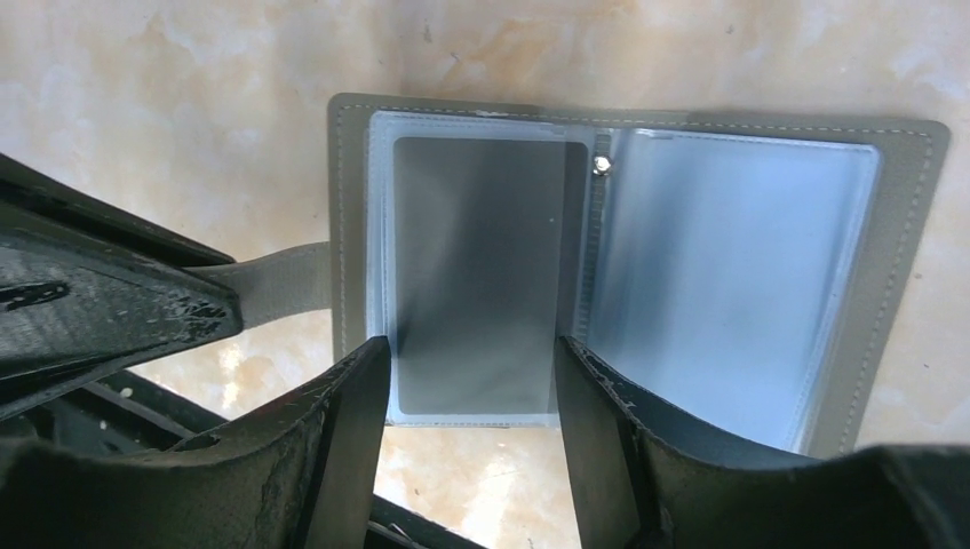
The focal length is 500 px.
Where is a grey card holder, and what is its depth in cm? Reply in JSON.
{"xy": [696, 239], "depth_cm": 13.6}
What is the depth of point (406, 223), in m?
0.138
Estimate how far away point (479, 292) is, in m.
0.144
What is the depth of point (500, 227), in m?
0.138
